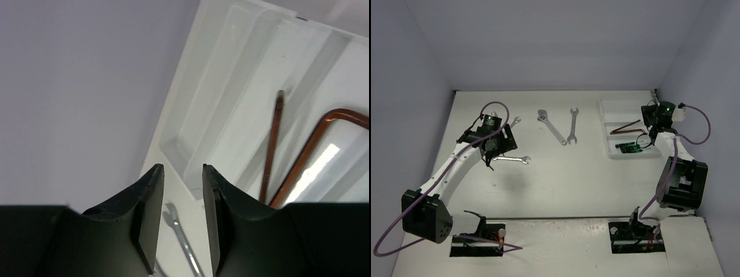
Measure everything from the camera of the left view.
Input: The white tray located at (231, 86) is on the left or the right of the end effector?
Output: right
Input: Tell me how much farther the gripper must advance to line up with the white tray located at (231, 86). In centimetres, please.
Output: 16.4
